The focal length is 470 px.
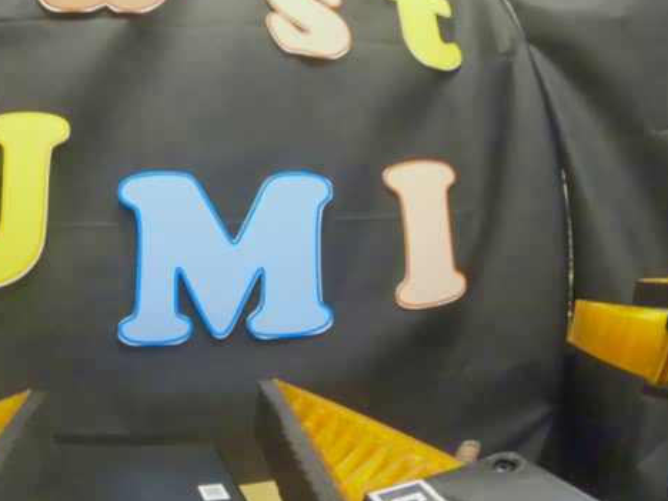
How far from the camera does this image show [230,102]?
0.758 m

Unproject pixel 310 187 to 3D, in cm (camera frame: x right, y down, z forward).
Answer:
(-4.1, -12.5, 80.6)

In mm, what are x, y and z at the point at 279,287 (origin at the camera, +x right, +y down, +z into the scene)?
(-90, 70, 762)

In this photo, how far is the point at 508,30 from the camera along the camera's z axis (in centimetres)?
105.8

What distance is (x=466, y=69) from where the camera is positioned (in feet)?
3.373

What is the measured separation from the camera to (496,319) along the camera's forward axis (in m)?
0.963

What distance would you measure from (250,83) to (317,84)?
14.0 cm

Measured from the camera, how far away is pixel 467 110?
3.296 ft

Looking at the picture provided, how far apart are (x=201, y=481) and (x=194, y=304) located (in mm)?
324

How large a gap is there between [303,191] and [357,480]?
72.5 centimetres

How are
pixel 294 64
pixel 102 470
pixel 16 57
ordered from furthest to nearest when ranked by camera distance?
pixel 294 64
pixel 16 57
pixel 102 470

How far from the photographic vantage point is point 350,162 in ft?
2.799

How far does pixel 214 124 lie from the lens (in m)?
0.742

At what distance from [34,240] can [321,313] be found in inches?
19.54

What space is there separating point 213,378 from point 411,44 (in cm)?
89.2

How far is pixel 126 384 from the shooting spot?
64.7 cm

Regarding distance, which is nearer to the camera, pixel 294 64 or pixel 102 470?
pixel 102 470

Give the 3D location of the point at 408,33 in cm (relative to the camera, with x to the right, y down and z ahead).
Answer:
(22.1, -54.9, 97.0)

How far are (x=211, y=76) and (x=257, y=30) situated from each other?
16.3 centimetres

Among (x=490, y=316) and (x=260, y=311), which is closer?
(x=260, y=311)

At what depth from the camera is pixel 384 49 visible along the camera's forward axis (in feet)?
3.054

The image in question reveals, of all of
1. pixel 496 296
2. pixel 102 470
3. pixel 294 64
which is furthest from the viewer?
pixel 496 296

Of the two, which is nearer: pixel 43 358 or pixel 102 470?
pixel 102 470
